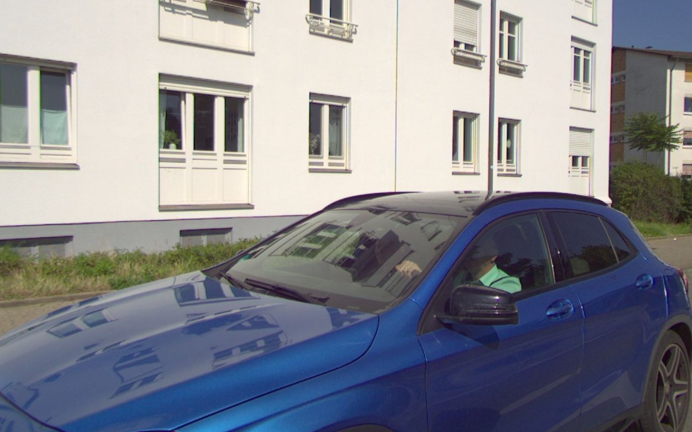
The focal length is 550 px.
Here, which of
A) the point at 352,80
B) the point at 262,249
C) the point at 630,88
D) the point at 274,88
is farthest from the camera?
the point at 630,88

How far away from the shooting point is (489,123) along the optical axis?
1474 cm

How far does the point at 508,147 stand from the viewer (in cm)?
1558

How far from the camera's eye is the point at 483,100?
14562 mm

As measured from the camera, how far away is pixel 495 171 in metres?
15.0

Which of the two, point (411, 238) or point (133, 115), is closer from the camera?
point (411, 238)

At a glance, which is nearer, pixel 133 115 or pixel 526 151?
pixel 133 115

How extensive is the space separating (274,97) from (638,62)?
168 ft

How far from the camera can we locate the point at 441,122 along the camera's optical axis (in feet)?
44.5

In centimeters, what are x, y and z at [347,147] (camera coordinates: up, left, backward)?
(144, -4, -1195)

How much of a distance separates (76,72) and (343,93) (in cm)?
525

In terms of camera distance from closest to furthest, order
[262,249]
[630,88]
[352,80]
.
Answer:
[262,249]
[352,80]
[630,88]

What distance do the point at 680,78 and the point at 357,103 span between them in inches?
1863

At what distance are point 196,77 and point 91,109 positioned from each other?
75.1 inches

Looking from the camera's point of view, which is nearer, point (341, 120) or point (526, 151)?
point (341, 120)

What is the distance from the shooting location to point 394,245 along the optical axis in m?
3.45

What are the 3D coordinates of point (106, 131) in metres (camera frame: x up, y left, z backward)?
(1.30, 3.85, -8.74)

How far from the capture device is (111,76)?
8.73 m

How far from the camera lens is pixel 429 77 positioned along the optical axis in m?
13.2

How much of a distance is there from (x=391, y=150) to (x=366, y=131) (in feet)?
2.70

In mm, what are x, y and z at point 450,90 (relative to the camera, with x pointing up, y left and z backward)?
(3047, -2641, -13778)

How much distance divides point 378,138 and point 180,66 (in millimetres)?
4730

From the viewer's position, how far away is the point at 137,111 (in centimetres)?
902
